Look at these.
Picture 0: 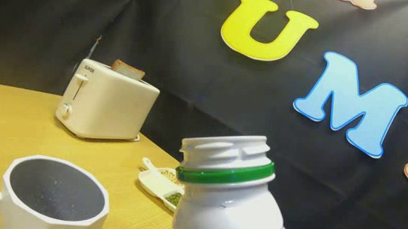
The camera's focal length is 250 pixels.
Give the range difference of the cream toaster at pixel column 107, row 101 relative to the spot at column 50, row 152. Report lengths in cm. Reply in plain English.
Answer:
It's 12.4 centimetres farther away.
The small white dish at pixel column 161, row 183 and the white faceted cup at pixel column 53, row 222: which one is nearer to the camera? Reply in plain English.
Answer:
The nearer one is the white faceted cup.
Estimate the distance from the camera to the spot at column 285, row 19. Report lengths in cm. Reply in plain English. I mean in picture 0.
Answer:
The depth is 75.1 centimetres.
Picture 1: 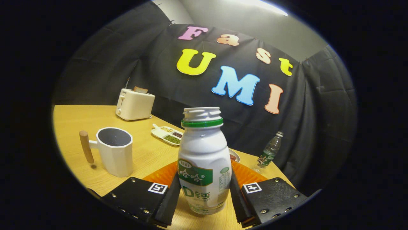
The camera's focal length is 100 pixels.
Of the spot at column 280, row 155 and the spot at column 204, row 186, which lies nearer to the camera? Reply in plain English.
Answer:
The spot at column 204, row 186 sits closer.
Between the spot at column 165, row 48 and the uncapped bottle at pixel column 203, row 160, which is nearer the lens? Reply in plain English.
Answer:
The uncapped bottle at pixel column 203, row 160 is closer to the camera.
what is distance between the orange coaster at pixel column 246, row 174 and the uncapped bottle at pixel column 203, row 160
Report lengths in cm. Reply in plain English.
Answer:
It's about 5.7 centimetres.
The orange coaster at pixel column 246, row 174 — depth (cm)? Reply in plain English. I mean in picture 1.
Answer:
About 9.3 centimetres from the camera.
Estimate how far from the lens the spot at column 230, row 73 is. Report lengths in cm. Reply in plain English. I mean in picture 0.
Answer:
Looks like 75.9 centimetres.
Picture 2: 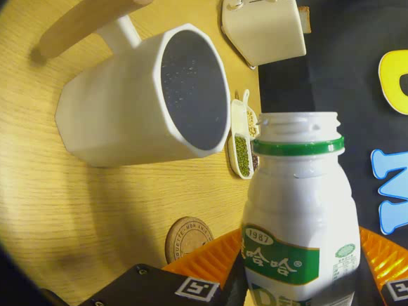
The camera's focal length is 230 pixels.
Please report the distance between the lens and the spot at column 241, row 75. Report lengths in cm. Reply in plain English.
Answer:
It's 52.6 centimetres away.
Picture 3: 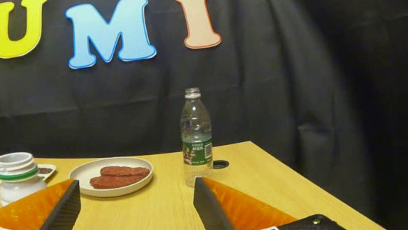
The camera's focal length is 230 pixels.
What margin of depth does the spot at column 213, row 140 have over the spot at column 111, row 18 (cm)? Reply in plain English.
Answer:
The spot at column 213, row 140 is farther by 17.2 centimetres.
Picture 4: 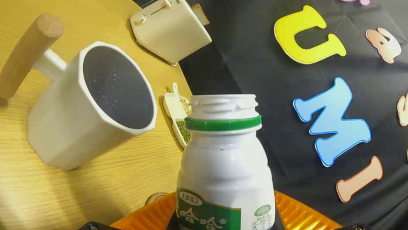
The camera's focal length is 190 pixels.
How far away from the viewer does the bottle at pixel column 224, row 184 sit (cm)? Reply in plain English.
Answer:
8.0 centimetres from the camera.
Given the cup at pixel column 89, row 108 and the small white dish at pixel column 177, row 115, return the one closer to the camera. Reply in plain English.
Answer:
Should be the cup.
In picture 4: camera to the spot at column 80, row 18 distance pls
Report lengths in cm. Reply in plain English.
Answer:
Its depth is about 24.2 centimetres.
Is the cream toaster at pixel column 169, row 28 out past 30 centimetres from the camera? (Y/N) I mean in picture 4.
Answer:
Y.
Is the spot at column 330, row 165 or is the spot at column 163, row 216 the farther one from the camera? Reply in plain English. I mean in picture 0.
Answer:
I'd go with the spot at column 330, row 165.
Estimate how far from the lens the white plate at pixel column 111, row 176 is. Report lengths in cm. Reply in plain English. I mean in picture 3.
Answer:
The depth is 48.7 centimetres.
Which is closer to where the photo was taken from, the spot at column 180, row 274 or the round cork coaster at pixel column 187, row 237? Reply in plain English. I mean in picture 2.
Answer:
Going with the spot at column 180, row 274.
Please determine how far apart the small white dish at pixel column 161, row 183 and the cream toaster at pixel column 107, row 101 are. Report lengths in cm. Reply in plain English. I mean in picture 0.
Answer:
approx 21.7 centimetres
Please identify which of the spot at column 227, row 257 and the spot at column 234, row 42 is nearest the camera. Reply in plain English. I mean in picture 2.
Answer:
The spot at column 227, row 257 is closer to the camera.
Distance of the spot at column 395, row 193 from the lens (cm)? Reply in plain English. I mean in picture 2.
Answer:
I'd say 53.2 centimetres.
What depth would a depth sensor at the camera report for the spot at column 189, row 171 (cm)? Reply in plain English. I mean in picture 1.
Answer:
Somewhere near 8.3 centimetres.
